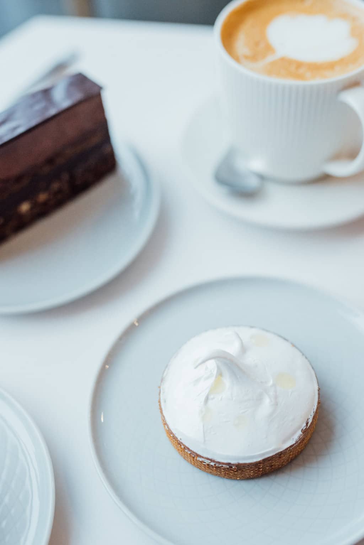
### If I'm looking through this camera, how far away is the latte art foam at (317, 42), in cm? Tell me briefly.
About 49.2 cm from the camera.

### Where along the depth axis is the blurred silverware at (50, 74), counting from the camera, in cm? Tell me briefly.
61.9 cm, roughly.

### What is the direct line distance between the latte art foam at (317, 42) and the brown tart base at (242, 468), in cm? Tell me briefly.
Straight line: 26.1 cm.

